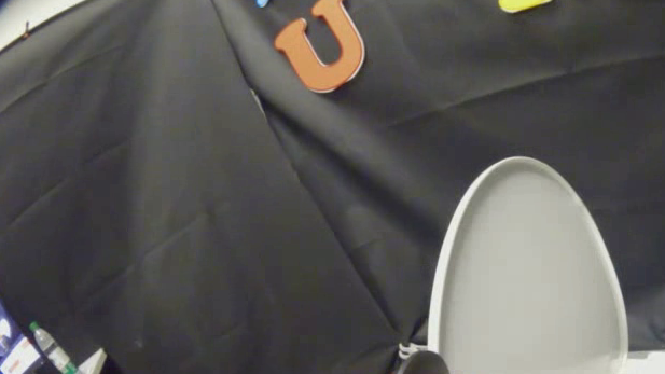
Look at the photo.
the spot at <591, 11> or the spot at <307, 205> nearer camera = The spot at <591, 11>
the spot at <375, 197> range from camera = 1254 millimeters
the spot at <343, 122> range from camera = 1192 millimeters
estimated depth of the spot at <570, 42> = 589 millimeters
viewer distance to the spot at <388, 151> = 1121 millimeters
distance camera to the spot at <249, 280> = 1182 millimeters
